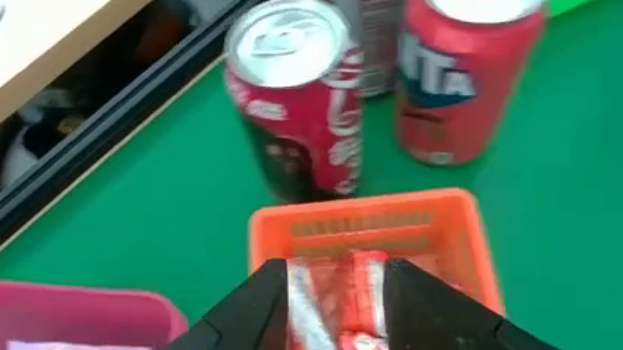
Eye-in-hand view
Q: Report the depth value at the orange bin at (x=441, y=230).
A: 10 inches
B: 17 inches
A: A
Q: Find the distance between the spot at pixel (x=141, y=116) and the camera.
A: 7 inches
B: 14 inches
A: B
Q: Of the spot at pixel (x=46, y=85) and the spot at pixel (x=421, y=213), which is a longer way from the camera?
A: the spot at pixel (x=421, y=213)
B: the spot at pixel (x=46, y=85)
A: B
